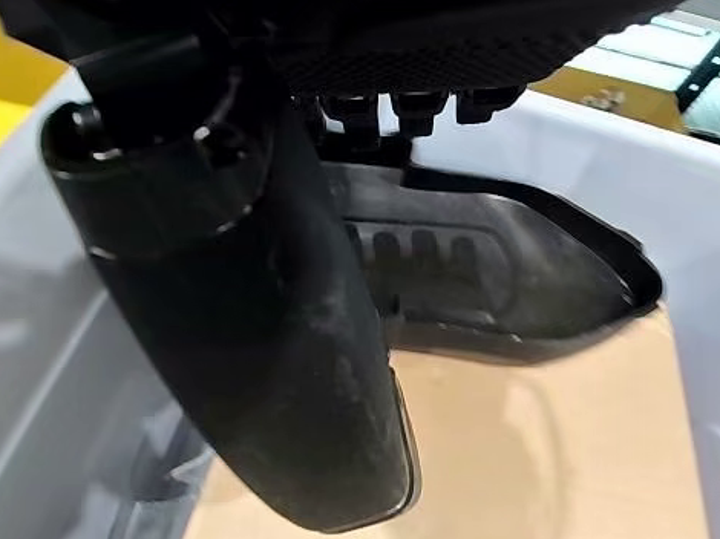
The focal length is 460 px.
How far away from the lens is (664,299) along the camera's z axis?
28.7 centimetres

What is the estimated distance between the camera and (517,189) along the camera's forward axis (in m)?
0.28

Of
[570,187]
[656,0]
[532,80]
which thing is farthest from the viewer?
[570,187]

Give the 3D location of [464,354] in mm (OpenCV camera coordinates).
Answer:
(58, 46, 253)

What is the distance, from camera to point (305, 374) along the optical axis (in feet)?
0.22

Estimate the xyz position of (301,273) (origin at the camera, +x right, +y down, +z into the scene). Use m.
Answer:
(-0.008, 0.000, 0.061)

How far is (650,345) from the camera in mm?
267

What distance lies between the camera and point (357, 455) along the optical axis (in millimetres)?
83

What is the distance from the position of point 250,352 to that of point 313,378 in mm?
11

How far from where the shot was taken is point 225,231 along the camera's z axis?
0.05 meters

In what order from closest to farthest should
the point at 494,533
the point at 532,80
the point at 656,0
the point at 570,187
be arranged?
the point at 656,0 → the point at 532,80 → the point at 494,533 → the point at 570,187

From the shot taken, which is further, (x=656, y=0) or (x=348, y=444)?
(x=348, y=444)

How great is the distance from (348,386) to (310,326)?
0.046 ft

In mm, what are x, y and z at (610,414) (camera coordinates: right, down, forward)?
(131, 75, 240)

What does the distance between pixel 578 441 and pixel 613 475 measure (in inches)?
0.79

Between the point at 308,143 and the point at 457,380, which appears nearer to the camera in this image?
the point at 308,143

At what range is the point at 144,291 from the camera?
56mm

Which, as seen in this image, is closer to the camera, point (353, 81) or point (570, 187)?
point (353, 81)

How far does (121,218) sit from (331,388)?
1.49 inches

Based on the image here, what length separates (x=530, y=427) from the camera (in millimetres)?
232

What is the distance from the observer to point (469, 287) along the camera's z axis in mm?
260
